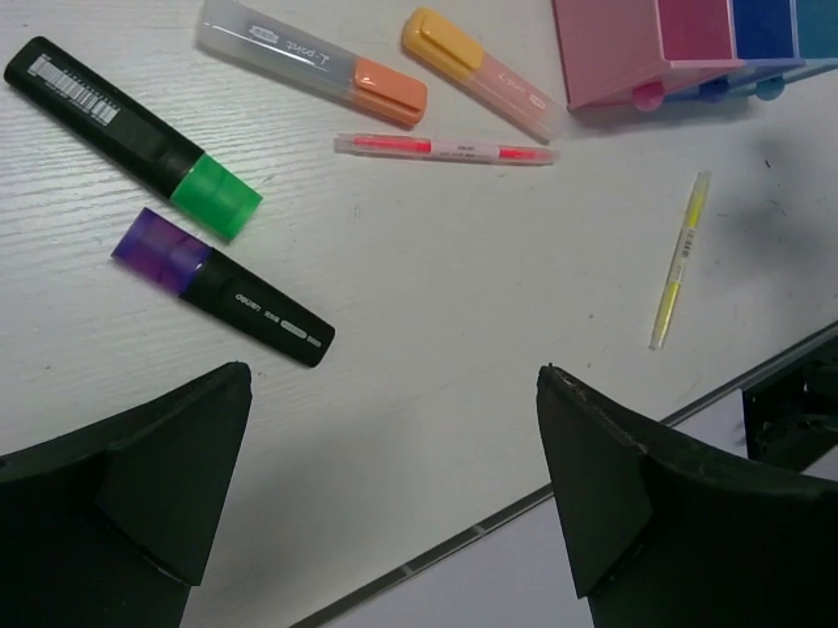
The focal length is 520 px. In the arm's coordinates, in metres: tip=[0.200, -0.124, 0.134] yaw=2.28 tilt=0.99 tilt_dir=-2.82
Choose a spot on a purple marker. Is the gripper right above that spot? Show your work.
Purple marker: at (155, 249)
Going straight down, the gripper lands at: (281, 353)
Error right in the picture ≈ -0.056 m
Error up in the picture ≈ 0.047 m
Picture right, in the arm's axes = (cos(yaw), sin(yaw)) = (cos(2.28), sin(2.28)) = (-0.651, 0.759)
Picture up, in the arm's axes = (-sin(yaw), cos(yaw)) = (-0.759, -0.651)
Move = error right * picture right + error up * picture up = -0.056 * (-0.651, 0.759) + 0.047 * (-0.759, -0.651) = (0.001, -0.073) m
New position = tip + move = (0.200, -0.124) + (0.001, -0.073) = (0.201, -0.197) m
Length of the move = sqrt(0.001^2 + (-0.073)^2) = 0.073 m
Lined up (within 0.02 m)? 0.073 >= 0.02, so no
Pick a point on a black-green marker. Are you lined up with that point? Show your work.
Black-green marker: at (59, 84)
Going straight down, the gripper lands at: (281, 353)
Error right in the picture ≈ -0.091 m
Error up in the picture ≈ 0.111 m
Picture right, in the arm's axes = (cos(yaw), sin(yaw)) = (cos(2.28), sin(2.28)) = (-0.651, 0.759)
Picture up, in the arm's axes = (-sin(yaw), cos(yaw)) = (-0.759, -0.651)
Move = error right * picture right + error up * picture up = -0.091 * (-0.651, 0.759) + 0.111 * (-0.759, -0.651) = (-0.025, -0.141) m
New position = tip + move = (0.200, -0.124) + (-0.025, -0.141) = (0.175, -0.265) m
Length of the move = sqrt((-0.025)^2 + (-0.141)^2) = 0.143 m
Lined up (within 0.02 m)? 0.143 >= 0.02, so no
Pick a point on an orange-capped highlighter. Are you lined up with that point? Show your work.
Orange-capped highlighter: at (237, 32)
Going straight down, the gripper lands at: (281, 353)
Error right in the picture ≈ -0.023 m
Error up in the picture ≈ 0.149 m
Picture right, in the arm's axes = (cos(yaw), sin(yaw)) = (cos(2.28), sin(2.28)) = (-0.651, 0.759)
Picture up, in the arm's axes = (-sin(yaw), cos(yaw)) = (-0.759, -0.651)
Move = error right * picture right + error up * picture up = -0.023 * (-0.651, 0.759) + 0.149 * (-0.759, -0.651) = (-0.098, -0.114) m
New position = tip + move = (0.200, -0.124) + (-0.098, -0.114) = (0.102, -0.238) m
Length of the move = sqrt((-0.098)^2 + (-0.114)^2) = 0.150 m
Lined up (within 0.02 m)? 0.150 >= 0.02, so no
